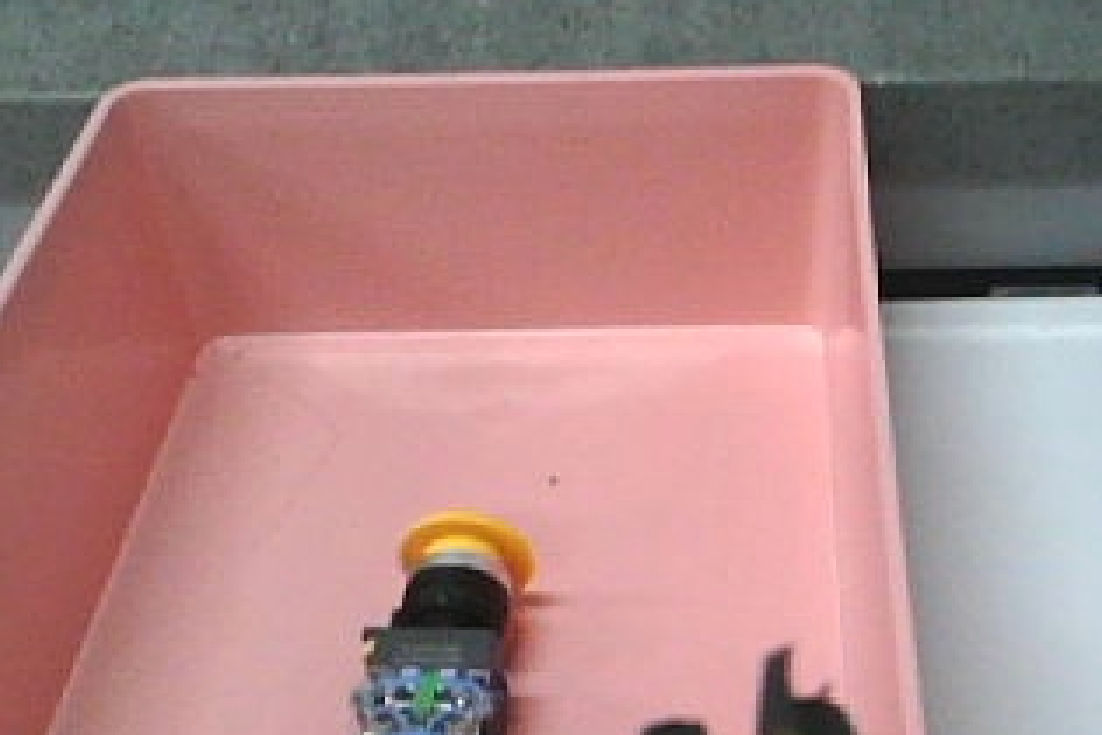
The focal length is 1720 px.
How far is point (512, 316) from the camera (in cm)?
60.1
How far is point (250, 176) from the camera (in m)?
0.56
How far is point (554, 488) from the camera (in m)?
0.55
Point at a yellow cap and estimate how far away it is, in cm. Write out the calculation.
Location: (460, 530)
Edge pixels: (406, 534), (533, 557)
Span in pixels = √((533 - 406)² + (557 - 534)²) = 129 px
Physical span ≈ 3.7 cm
Depth = focal length × physical span / span in pixels = 1720 × 3.7 / 129 = 49.3 cm
